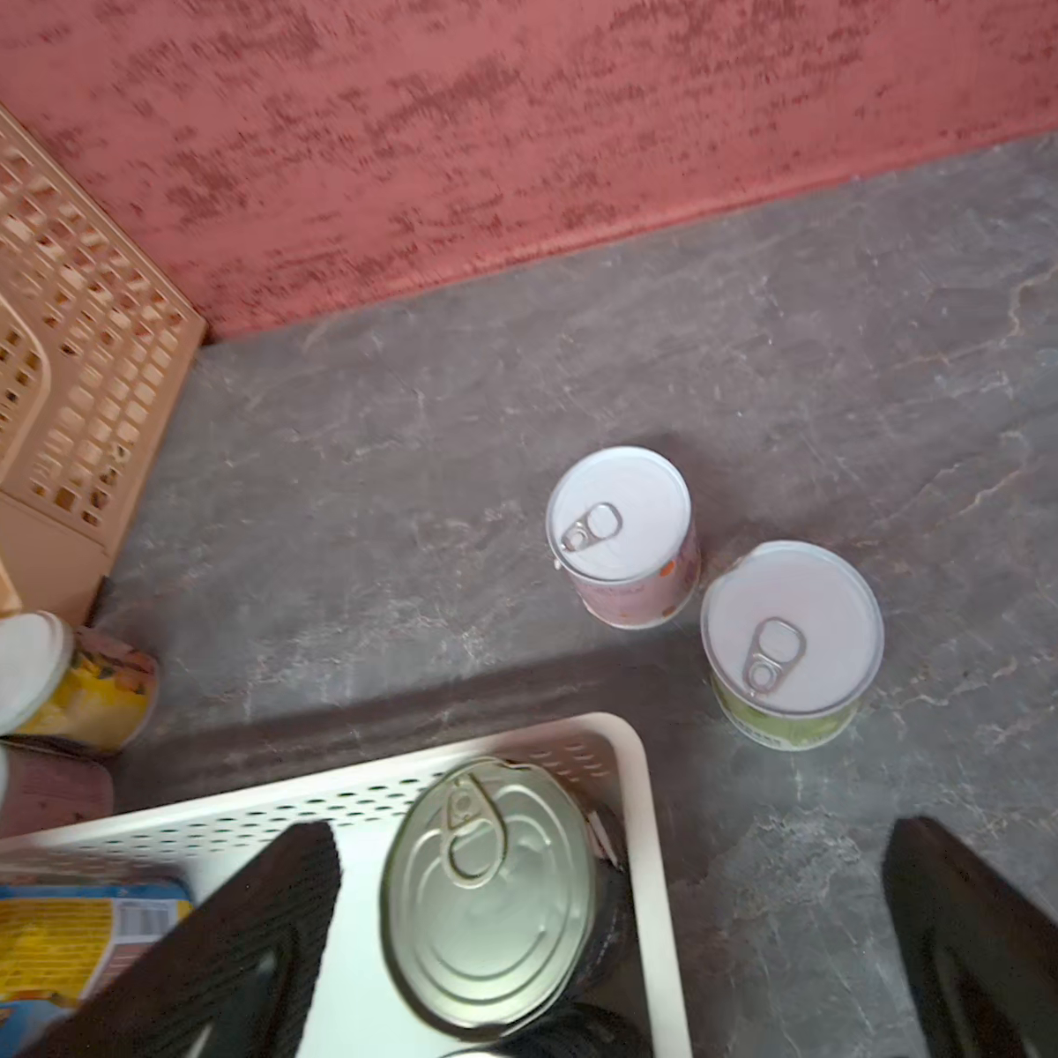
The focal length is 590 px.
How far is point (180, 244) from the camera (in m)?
0.529
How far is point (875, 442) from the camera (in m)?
0.361
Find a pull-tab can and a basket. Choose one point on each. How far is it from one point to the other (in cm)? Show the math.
Pull-tab can: at (621, 509), depth ≈ 30.8 cm
Basket: at (197, 839), depth ≈ 28.5 cm
Difference in the image plane ≈ 25.3 cm
Depth difference = 30.8 − 28.5 = 2.3 cm
Total distance = √(difference in the image plane² + depth difference²) = √(25.3² + 2.3²) = 25.4 cm
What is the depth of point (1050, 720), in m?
0.271
